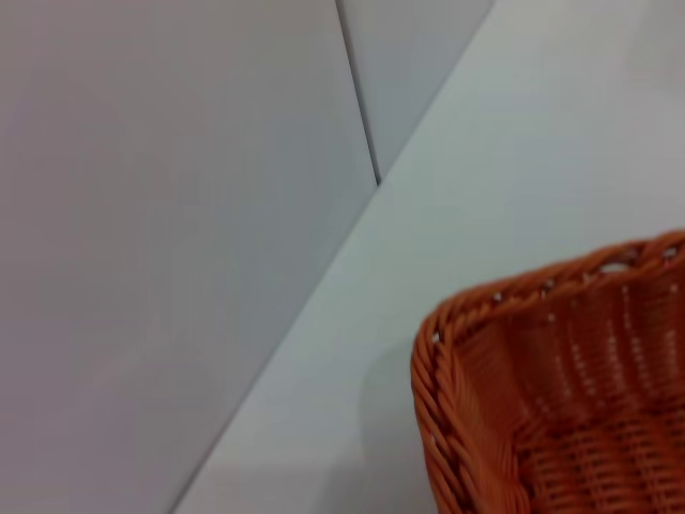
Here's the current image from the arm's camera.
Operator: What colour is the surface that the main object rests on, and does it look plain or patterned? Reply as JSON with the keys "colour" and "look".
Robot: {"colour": "white", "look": "plain"}
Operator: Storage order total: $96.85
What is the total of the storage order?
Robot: It is $96.85.
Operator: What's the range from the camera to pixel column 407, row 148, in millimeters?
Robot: Roughly 429 millimeters
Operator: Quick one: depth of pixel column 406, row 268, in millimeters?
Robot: Roughly 381 millimeters
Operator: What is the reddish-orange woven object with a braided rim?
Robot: It is a wicker-style basket.
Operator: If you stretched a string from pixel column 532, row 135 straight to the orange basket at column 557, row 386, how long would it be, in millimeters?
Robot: Roughly 191 millimeters
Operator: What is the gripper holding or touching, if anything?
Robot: No gripper is visible in the photo, so nothing can be seen being held or touched by it.
